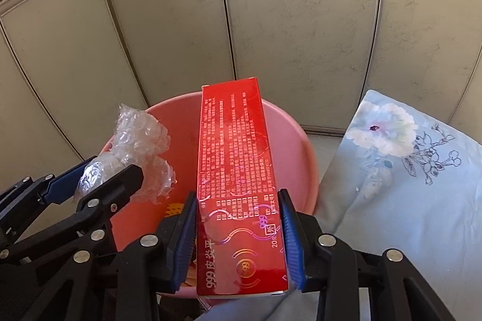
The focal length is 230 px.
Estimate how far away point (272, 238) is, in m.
0.095
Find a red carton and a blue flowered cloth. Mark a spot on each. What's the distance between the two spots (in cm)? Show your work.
Red carton: pixel (240, 238), depth ≈ 9.7 cm
Blue flowered cloth: pixel (406, 183), depth ≈ 17.3 cm
Difference across the image ≈ 15.6 cm
Depth difference = 17.3 - 9.7 = 7.6 cm
Distance = √(difference across the image² + depth difference²) = √(15.6² + 7.6²) = 17.4 cm
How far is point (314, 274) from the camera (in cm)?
6.5
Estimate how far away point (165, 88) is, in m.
0.811
